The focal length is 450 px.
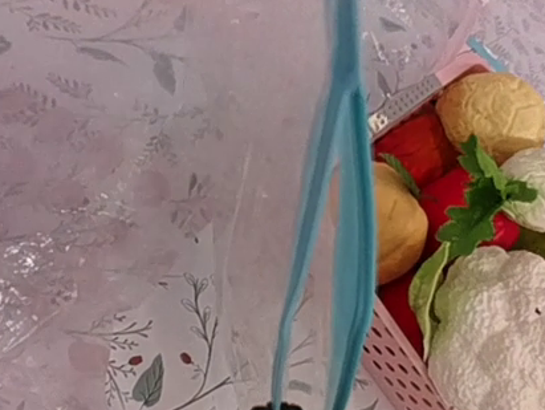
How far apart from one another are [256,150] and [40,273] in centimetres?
16.6

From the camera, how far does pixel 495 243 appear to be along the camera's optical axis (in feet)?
0.858

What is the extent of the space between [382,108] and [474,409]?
0.582ft

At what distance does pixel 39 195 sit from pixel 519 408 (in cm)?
29.6

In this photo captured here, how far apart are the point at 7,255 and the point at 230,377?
15.7 centimetres

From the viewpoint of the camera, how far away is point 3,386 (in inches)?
8.66

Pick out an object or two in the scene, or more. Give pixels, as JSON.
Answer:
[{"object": "light-blue zipper", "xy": [345, 216]}]

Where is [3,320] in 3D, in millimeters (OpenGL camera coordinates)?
(-160, -69, -231)

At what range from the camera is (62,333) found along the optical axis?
9.54 inches

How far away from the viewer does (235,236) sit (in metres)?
0.294

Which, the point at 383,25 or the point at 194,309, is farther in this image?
the point at 383,25

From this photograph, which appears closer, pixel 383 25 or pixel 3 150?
pixel 3 150

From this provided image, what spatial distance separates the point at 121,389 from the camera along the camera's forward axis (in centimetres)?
24.5

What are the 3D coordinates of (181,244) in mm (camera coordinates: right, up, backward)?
(-58, -25, -282)

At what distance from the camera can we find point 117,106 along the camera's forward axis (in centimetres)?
29.2

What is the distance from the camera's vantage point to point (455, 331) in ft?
0.694

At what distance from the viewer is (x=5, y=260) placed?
0.240m

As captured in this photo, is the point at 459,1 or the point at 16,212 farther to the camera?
the point at 459,1
